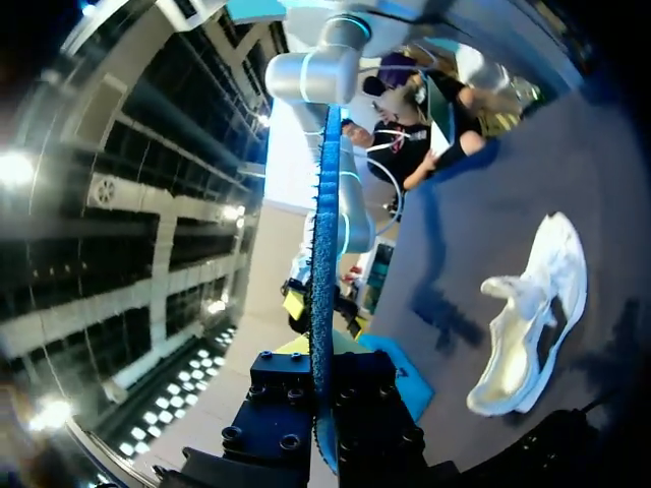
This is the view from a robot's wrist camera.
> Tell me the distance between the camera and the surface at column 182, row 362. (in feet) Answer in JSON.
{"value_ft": 13.8}
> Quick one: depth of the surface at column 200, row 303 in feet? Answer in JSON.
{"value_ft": 16.8}
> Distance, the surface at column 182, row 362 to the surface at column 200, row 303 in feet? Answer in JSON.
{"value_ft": 5.9}
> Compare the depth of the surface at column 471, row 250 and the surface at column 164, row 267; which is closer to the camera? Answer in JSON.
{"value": "surface at column 471, row 250"}
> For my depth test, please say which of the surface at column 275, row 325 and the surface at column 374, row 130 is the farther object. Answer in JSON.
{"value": "surface at column 275, row 325"}
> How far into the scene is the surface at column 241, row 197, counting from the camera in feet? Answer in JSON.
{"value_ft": 18.9}
